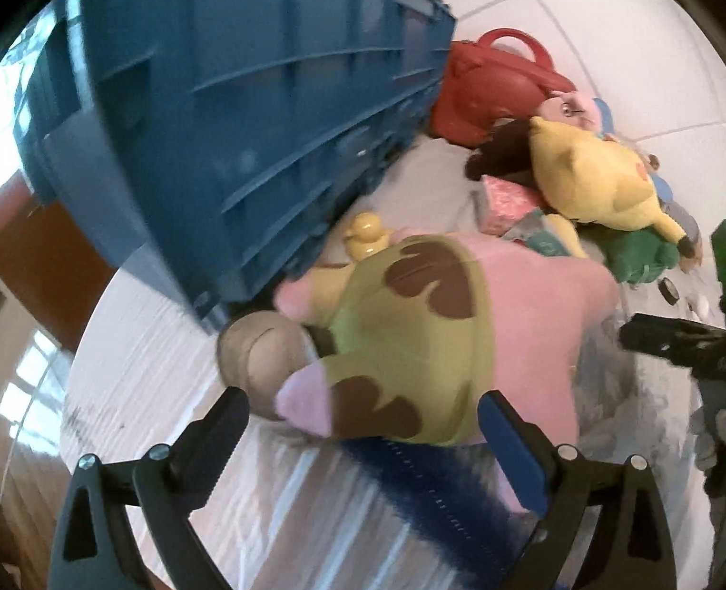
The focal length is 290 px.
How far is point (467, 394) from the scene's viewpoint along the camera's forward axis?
121mm

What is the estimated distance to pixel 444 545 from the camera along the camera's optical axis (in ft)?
0.474

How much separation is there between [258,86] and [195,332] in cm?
23.3

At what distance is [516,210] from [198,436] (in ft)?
1.249

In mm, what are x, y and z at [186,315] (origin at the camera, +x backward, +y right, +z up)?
(-260, -181, -19)

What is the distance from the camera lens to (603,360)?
0.243m

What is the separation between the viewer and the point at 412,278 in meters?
0.150

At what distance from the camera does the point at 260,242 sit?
140mm

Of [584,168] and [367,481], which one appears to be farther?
[584,168]

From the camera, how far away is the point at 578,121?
0.301m

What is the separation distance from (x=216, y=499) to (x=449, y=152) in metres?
0.629

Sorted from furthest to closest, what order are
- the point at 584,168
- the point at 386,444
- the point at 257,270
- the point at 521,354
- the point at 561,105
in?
the point at 561,105, the point at 584,168, the point at 386,444, the point at 257,270, the point at 521,354

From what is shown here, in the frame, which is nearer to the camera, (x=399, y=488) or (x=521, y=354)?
(x=521, y=354)

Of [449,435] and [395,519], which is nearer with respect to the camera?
[449,435]

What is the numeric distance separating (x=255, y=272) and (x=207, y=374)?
13.5 cm

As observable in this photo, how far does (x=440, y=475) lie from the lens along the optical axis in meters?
0.179

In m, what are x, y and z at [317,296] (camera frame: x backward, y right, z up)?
(-0.191, -0.030, -0.001)

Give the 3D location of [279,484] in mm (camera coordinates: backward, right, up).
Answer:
(-174, -61, -137)

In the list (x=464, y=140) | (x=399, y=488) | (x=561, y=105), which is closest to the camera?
(x=399, y=488)

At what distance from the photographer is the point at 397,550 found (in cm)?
14.5

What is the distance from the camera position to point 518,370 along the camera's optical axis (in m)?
0.125

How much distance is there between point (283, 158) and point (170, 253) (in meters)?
0.070

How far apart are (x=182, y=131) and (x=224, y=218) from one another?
0.143 feet
